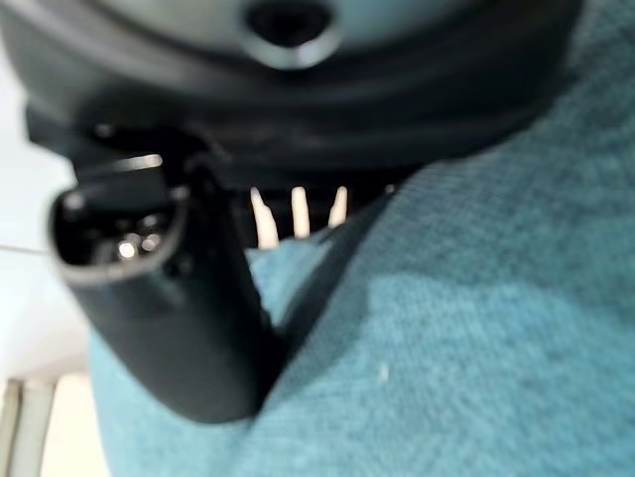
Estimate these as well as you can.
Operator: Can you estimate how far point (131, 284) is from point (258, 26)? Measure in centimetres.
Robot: 5.6 centimetres
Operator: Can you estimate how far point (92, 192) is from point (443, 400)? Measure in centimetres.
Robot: 9.4 centimetres
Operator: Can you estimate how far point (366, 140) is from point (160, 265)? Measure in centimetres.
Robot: 5.1 centimetres
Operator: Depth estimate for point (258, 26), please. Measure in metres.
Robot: 0.043 metres
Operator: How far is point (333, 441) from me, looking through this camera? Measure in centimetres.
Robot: 7.8 centimetres
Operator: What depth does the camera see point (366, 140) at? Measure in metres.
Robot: 0.061 metres
